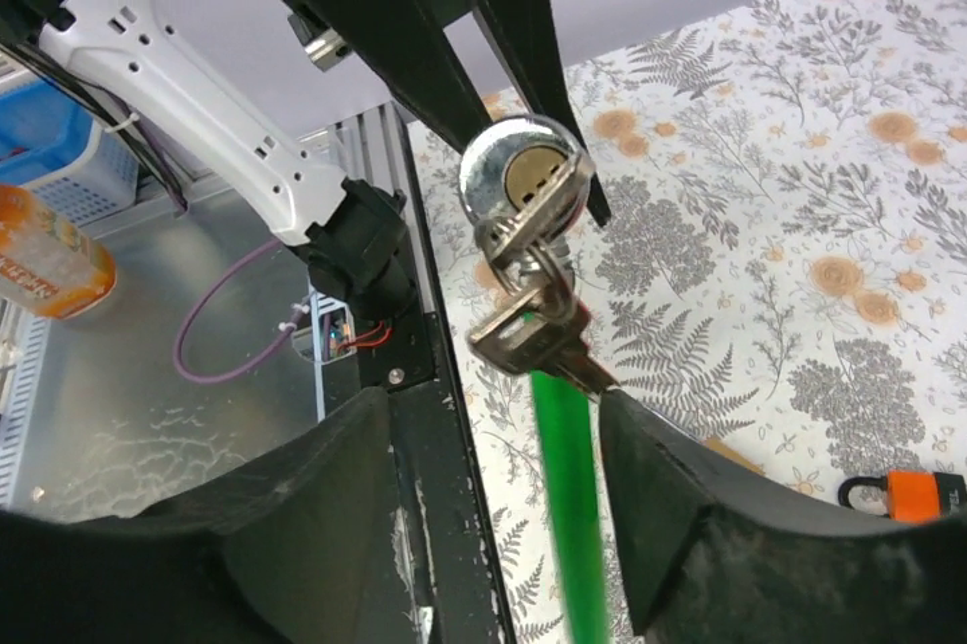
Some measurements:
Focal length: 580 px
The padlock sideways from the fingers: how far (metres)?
right by 0.283m
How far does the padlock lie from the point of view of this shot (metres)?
0.379m
